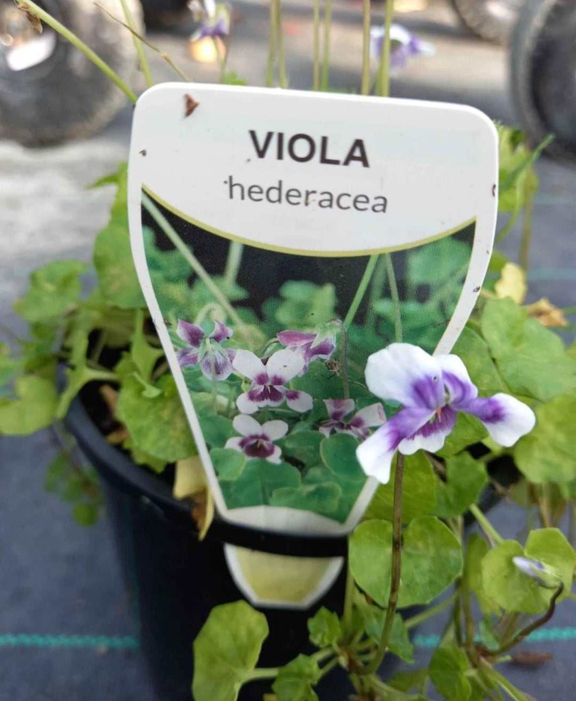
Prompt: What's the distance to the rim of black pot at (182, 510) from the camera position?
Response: It's about 20.6 centimetres away.

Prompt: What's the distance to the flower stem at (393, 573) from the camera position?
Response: It's about 17.5 centimetres away.

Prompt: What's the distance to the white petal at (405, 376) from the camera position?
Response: It's about 15.1 centimetres away.

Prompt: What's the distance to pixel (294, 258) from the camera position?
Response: It's about 16.6 centimetres away.

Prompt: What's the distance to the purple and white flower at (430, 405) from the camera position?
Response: It's about 15.1 centimetres away.

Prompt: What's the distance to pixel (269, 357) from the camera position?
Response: It's about 17.7 centimetres away.

